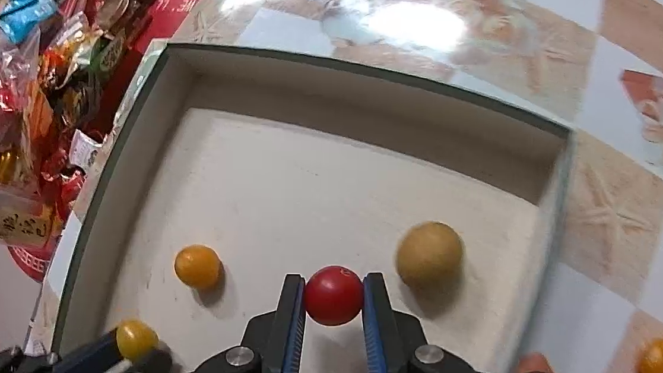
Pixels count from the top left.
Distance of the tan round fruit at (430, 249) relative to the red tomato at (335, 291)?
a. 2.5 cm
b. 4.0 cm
b. 4.0 cm
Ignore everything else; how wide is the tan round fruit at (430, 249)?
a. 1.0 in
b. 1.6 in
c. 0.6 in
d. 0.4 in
a. 1.0 in
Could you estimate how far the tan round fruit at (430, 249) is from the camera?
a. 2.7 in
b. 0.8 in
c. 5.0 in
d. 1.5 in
c. 5.0 in
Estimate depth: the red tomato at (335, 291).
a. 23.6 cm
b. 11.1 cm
b. 11.1 cm
